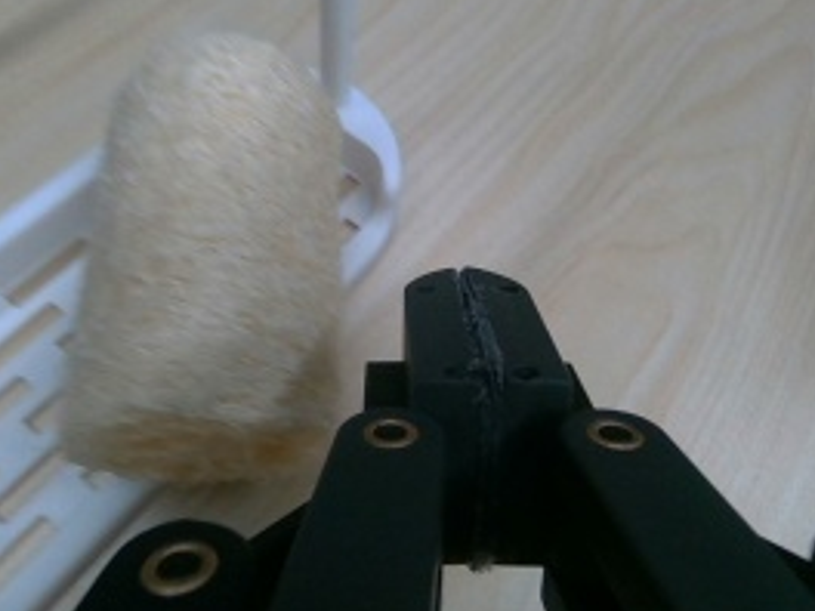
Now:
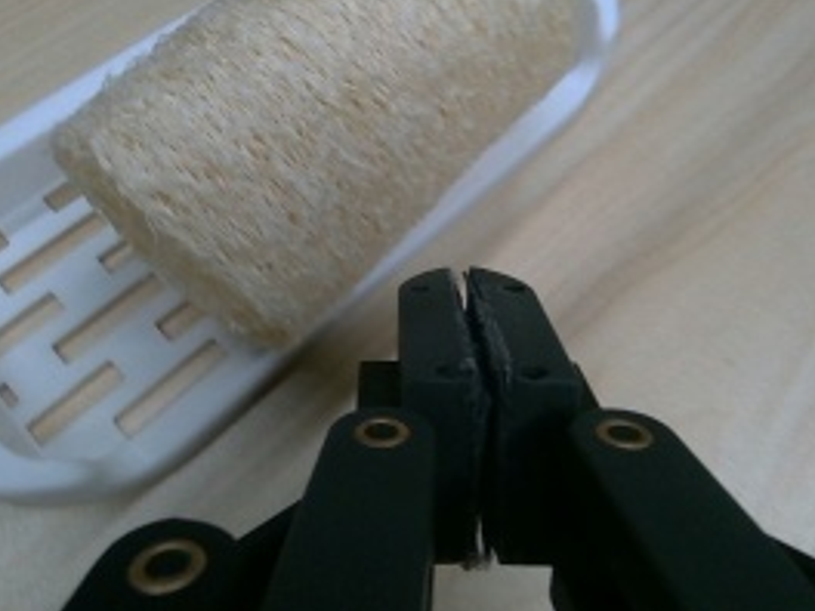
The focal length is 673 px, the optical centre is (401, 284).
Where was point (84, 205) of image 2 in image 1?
out of view
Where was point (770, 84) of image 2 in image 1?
[553, 207]
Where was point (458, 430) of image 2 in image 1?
on the gripper
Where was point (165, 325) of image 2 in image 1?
out of view
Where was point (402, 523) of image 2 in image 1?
on the gripper
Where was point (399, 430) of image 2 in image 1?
on the gripper
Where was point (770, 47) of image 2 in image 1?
[553, 172]
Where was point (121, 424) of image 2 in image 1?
out of view
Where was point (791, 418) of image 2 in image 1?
hidden
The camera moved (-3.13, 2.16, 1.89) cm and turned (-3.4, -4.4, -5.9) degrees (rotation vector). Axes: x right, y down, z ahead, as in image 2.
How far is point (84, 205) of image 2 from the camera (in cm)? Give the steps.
In image 1: out of view, so can't triangulate
Estimated depth ≈ 13.1 cm
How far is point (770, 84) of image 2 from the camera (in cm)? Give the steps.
In image 1: (553, 207)
Lens distortion: small
Corrected for the turn = (553, 207) rotated by (3.4, 4.4, 5.9) degrees = (619, 183)
Disparity in x = 619 - 770 = -151 px
Pixels from centre = 619 - 401 = 218 px
Depth = (focal length · move right - pixels from centre · move ahead) / disparity = (673 · (-3.13) - 218 · 1.89) / (-151) = (-2106.49 - 412.02) / (-151) = -2518.51 / (-151) = 16.7 cm
